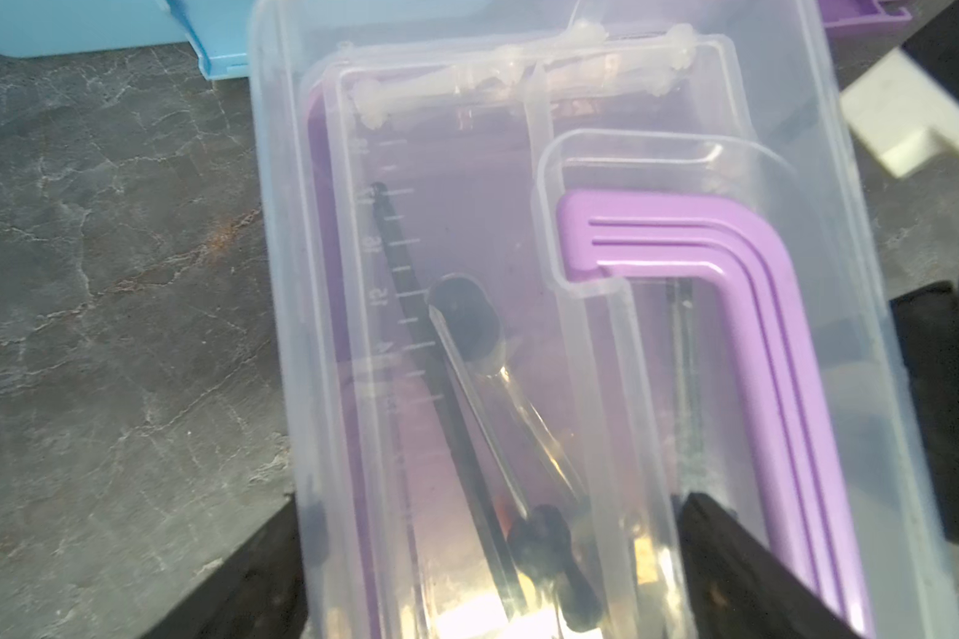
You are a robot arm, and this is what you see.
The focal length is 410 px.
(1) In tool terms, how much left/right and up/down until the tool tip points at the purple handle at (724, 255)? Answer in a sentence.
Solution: Go 6 centimeters right and 5 centimeters up.
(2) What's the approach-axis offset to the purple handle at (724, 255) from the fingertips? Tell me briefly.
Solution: Roughly 3 centimeters.
